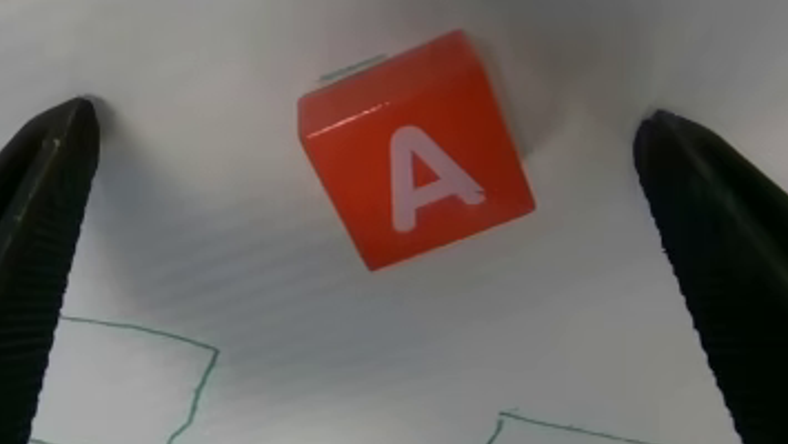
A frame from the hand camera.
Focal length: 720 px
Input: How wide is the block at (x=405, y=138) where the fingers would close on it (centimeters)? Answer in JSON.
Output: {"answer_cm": 2.9}
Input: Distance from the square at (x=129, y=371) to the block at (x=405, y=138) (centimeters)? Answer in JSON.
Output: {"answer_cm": 8.2}
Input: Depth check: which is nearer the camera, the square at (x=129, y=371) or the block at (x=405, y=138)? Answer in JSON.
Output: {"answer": "block"}
